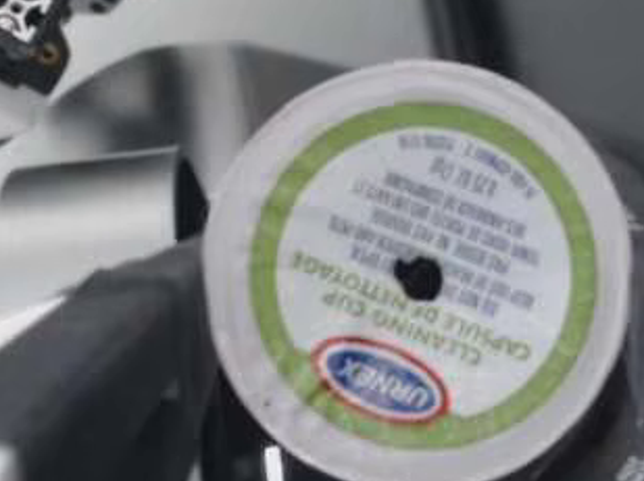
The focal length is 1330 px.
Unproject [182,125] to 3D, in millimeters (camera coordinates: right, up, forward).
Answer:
(-35, 29, 341)

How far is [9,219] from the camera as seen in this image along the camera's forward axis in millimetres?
234

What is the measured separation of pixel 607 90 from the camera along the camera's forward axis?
61.9 centimetres

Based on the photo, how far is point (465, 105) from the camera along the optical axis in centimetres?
12.2

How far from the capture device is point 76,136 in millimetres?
355

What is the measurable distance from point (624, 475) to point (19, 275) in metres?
0.11

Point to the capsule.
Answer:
[417, 271]

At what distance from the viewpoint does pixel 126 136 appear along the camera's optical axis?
34.7cm

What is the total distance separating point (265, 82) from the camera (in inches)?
13.64

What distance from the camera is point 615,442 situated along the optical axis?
0.771 ft

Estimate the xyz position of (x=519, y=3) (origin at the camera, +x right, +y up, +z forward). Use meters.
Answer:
(0.102, 0.123, 0.680)

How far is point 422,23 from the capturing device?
0.69 meters
